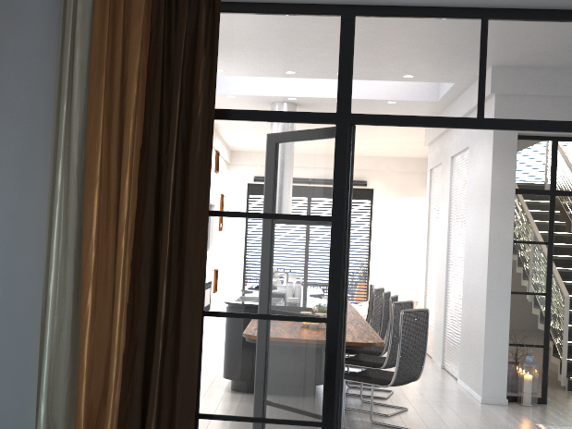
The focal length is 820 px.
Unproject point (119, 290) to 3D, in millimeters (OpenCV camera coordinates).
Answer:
(-785, 360, 3818)

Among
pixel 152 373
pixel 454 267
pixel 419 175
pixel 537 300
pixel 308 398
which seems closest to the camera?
pixel 152 373

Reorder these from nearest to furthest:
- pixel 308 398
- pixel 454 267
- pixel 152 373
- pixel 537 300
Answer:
pixel 152 373, pixel 308 398, pixel 537 300, pixel 454 267

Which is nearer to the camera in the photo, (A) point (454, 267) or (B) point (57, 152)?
(B) point (57, 152)

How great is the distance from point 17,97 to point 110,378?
4.81 feet

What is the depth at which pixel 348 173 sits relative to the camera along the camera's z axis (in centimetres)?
416

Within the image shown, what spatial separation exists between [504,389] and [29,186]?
578 cm

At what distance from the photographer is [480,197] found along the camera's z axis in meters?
8.82

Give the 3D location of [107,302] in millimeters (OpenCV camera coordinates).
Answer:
(-854, 423, 3870)

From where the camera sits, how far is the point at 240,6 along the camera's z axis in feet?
13.8

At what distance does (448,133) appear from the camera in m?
10.9

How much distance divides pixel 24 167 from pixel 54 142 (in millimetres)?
210

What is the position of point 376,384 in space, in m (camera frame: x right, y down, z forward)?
(0.71, 1.33, 6.47)

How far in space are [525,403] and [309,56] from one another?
532cm

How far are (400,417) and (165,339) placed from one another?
401 centimetres

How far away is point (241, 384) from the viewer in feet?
13.6

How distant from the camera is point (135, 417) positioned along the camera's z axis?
3810mm

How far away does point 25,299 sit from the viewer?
3966 mm

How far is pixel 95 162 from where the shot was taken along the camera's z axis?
3.88 meters

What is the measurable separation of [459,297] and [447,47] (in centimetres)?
600

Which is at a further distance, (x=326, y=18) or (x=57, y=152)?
(x=326, y=18)

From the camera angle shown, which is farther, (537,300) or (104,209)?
(537,300)

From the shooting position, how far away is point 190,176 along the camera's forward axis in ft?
12.6
